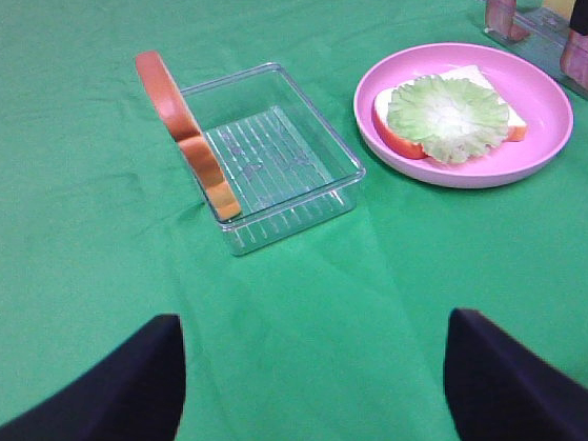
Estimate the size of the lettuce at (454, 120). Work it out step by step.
Actual span ≈ 11.3 cm
Edge pixels: (388, 113), (507, 126)
Span in the image = sqrt((507 - 388)^2 + (126 - 113)^2) = 120 px
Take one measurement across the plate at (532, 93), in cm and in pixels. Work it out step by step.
Actual span ≈ 20.7 cm
Edge pixels: (353, 103), (572, 127)
Span in the image = sqrt((572 - 353)^2 + (127 - 103)^2) = 220 px
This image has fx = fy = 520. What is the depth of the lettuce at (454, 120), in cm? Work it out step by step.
Distance = focal length * actual span / span in the image = 520 * 11.3 / 120 = 49.0 cm
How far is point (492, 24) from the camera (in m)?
0.642
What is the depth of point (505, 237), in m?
0.446
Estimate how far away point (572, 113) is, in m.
0.502
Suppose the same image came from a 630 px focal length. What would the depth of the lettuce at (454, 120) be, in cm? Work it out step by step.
Distance = focal length * actual span / span in the image = 630 * 11.3 / 120 = 59.3 cm
